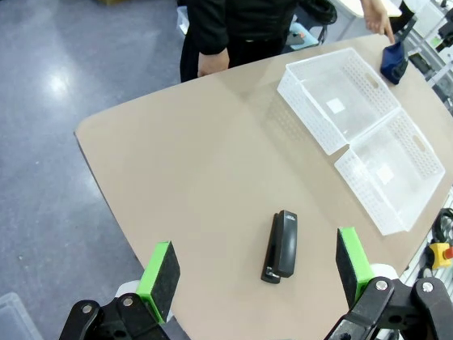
Depth to the black desk stapler at pixel x=282, y=245, please.
A: 43.4 cm
B: 94.3 cm
C: 64.0 cm
Answer:
A
Sanity check: how long is the black desk stapler at pixel x=282, y=245 really?
A: 18.6 cm
B: 28.6 cm
C: 7.9 cm
D: 12.1 cm
Answer:
D
